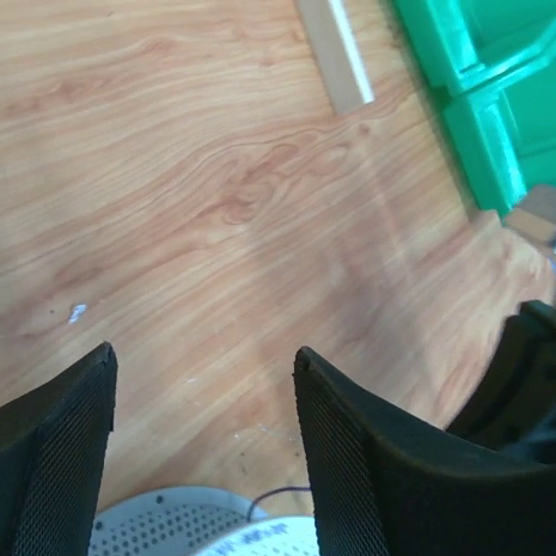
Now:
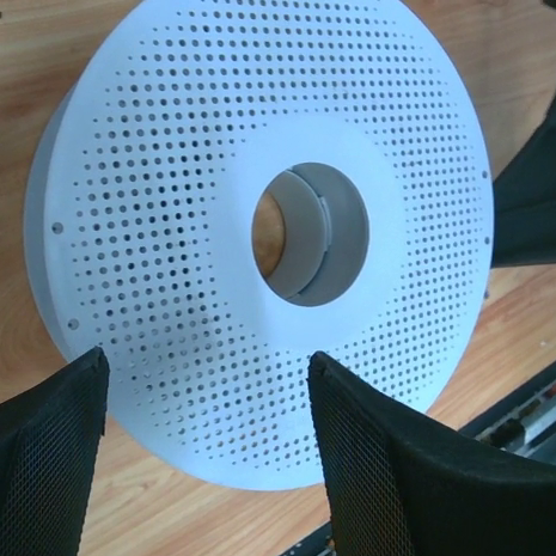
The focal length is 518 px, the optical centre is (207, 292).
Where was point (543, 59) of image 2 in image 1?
[406, 362]
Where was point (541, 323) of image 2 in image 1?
out of view
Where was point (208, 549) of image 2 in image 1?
out of view
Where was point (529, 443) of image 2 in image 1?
out of view
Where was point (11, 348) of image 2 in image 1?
out of view
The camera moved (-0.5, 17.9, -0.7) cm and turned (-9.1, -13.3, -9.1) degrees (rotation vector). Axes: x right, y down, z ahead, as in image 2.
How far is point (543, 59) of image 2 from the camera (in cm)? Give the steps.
In image 1: (406, 362)
Lens distortion: small
With the camera's turn undone = (406, 362) rotated by (9.1, 13.3, 9.1) degrees = (547, 327)
Shift in y = 327 - 59 = 268 px
Pixels from centre = 327 - 292 = 35 px
Depth = (focal length * move down - pixels from centre * move ahead) / shift = (518 * 17.9 - 35 * (-0.7)) / 268 = (9272.2 - (-24.5)) / 268 = 9296.7 / 268 = 34.7 cm
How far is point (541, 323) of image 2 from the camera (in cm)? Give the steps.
In image 1: out of view, so can't triangulate
Depth: about 36.5 cm
